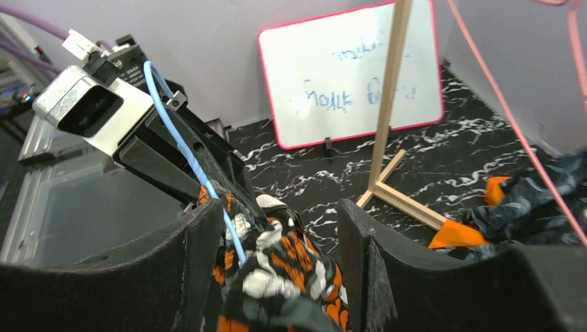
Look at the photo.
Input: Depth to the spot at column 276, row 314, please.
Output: Approx. 5.6 inches.
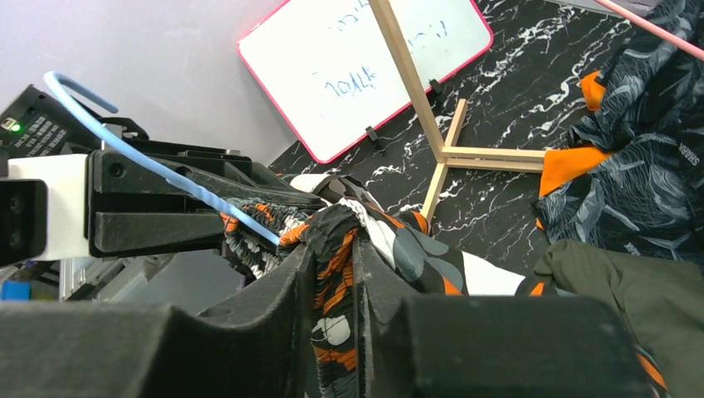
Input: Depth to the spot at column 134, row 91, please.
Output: Approx. 26.4 inches.
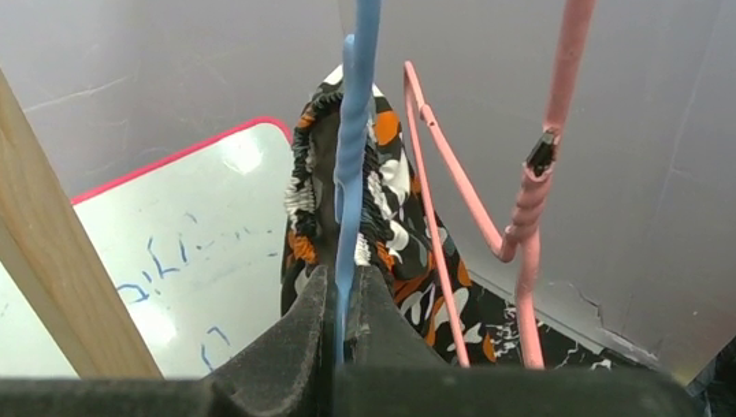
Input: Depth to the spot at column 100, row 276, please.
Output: Approx. 8.0 inches.
